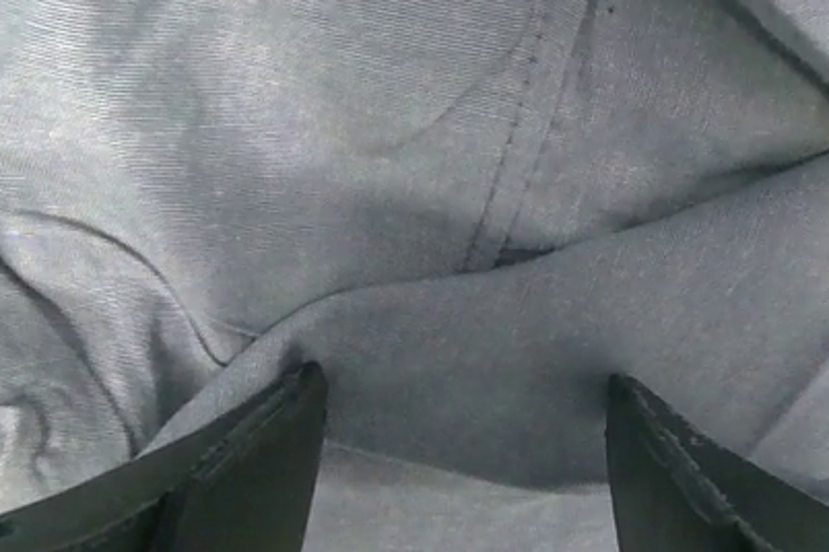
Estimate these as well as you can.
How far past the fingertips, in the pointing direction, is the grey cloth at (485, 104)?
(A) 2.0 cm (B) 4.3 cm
A
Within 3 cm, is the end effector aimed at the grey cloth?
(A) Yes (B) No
B
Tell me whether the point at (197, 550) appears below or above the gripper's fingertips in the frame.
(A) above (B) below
B
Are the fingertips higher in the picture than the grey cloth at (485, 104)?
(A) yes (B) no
B
